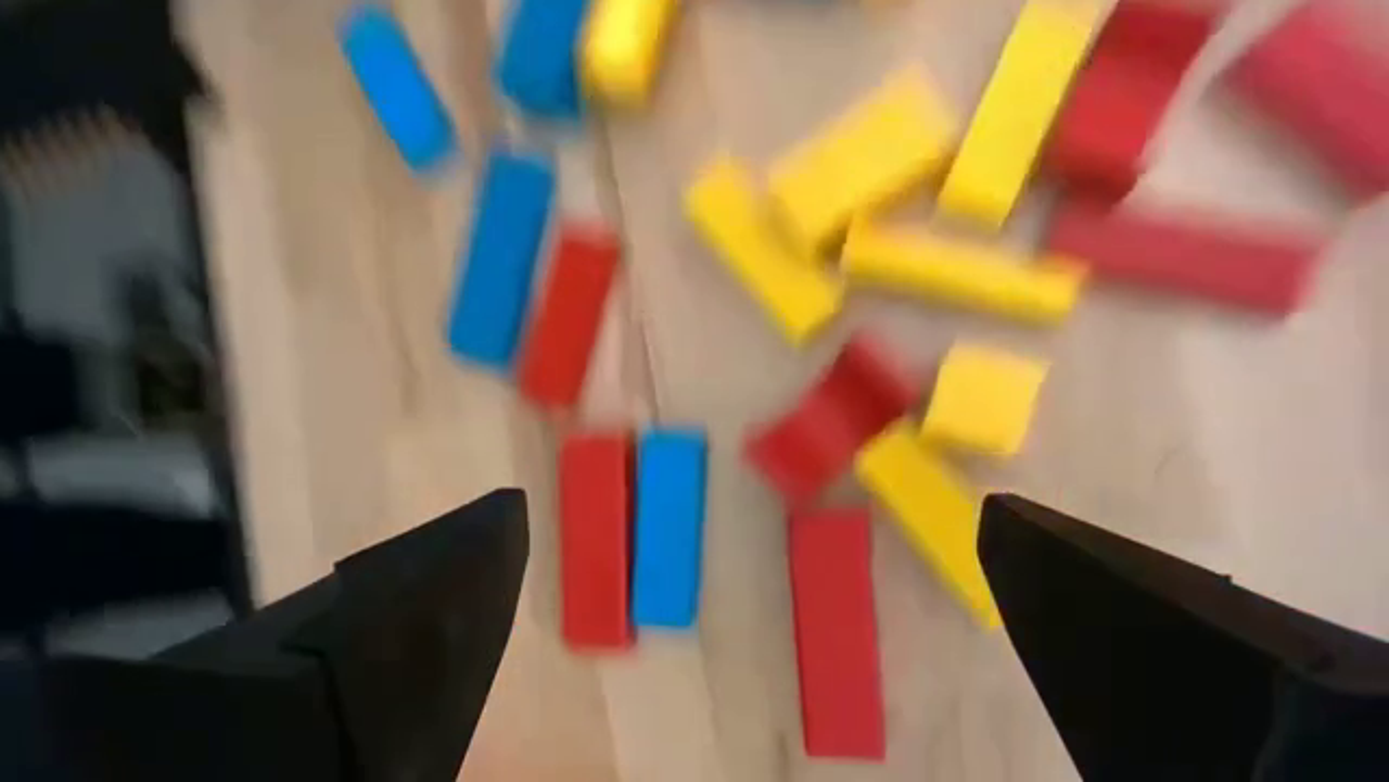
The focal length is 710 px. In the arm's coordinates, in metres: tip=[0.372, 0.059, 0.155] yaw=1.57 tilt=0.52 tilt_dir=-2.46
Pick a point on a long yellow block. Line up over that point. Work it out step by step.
Long yellow block: pixel (1049, 42)
Going straight down, the gripper lands at: (870, 463)
Error right in the picture ≈ 0.062 m
Error up in the picture ≈ 0.143 m
Picture right, in the arm's axes = (cos(yaw), sin(yaw)) = (cos(1.57), sin(1.57)) = (0.001, 1.000)
Picture up, in the arm's axes = (-sin(yaw), cos(yaw)) = (-1.000, 0.001)
Move = error right * picture right + error up * picture up = 0.062 * (0.001, 1.000) + 0.143 * (-1.000, 0.001) = (-0.143, 0.062) m
Target = tip + move = (0.372, 0.059) + (-0.143, 0.062) = (0.229, 0.121) m
Length of the move = sqrt((-0.143)^2 + 0.062^2) = 0.156 m
Already lined up (within 0.02 m)? 0.156 >= 0.02, so no
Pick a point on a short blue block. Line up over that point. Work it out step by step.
Short blue block: pixel (393, 79)
Going straight down, the gripper lands at: (870, 463)
Error right in the picture ≈ -0.207 m
Error up in the picture ≈ 0.170 m
Picture right, in the arm's axes = (cos(yaw), sin(yaw)) = (cos(1.57), sin(1.57)) = (0.001, 1.000)
Picture up, in the arm's axes = (-sin(yaw), cos(yaw)) = (-1.000, 0.001)
Move = error right * picture right + error up * picture up = -0.207 * (0.001, 1.000) + 0.170 * (-1.000, 0.001) = (-0.170, -0.207) m
Target = tip + move = (0.372, 0.059) + (-0.170, -0.207) = (0.202, -0.148) m
Length of the move = sqrt((-0.170)^2 + (-0.207)^2) = 0.268 m
Already lined up (within 0.02 m)? 0.268 >= 0.02, so no
